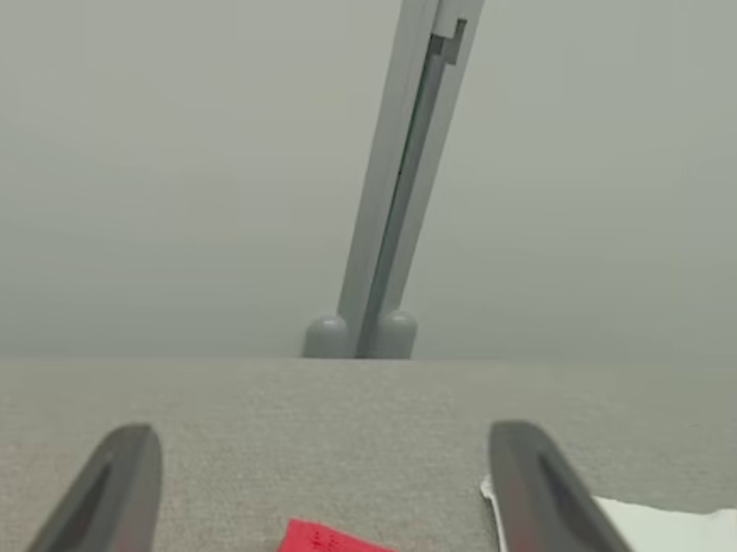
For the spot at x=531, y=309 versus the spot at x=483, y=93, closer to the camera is the spot at x=483, y=93.
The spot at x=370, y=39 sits 66 centimeters from the camera.
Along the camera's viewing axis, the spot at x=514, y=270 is 81 centimeters out.
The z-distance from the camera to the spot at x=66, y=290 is 67 centimeters.
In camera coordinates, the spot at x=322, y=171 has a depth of 70 centimeters.
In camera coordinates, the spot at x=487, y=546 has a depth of 32 centimeters.
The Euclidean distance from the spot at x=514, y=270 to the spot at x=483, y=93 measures 18 centimeters.
